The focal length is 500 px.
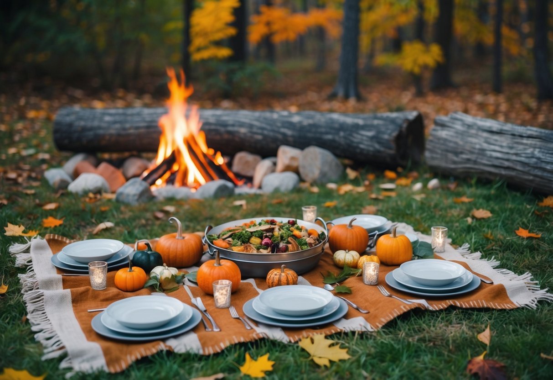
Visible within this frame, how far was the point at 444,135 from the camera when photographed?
5.75m

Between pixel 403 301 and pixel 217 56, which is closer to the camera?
pixel 403 301

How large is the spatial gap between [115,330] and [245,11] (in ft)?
37.3

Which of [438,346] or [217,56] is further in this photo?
[217,56]

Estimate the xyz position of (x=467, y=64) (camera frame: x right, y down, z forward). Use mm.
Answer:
(7235, -4751, 18812)

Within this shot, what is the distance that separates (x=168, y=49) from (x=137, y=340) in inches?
478

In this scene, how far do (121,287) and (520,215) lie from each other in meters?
3.40

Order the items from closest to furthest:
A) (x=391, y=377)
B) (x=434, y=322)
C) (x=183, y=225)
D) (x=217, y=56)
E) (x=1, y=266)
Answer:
1. (x=391, y=377)
2. (x=434, y=322)
3. (x=1, y=266)
4. (x=183, y=225)
5. (x=217, y=56)

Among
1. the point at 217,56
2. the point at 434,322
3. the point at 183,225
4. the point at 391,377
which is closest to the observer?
the point at 391,377

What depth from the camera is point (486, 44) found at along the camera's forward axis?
23.8 meters

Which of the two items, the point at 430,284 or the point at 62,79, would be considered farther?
the point at 62,79

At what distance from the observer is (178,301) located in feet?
8.92

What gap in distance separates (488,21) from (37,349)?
23119 mm

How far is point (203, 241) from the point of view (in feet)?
12.1

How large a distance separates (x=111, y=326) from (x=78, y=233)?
2138 mm

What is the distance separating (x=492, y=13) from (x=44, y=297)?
24.1 metres

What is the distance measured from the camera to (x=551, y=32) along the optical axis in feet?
67.2

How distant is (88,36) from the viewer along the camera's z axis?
38.3 ft

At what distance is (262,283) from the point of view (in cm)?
326

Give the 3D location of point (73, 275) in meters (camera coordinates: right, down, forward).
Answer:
(-1.34, 0.56, 3.27)

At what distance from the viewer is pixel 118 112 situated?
6977mm

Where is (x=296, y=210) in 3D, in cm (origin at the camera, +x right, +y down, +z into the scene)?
(20, 21, 505)

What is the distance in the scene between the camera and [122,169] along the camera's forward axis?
667 centimetres
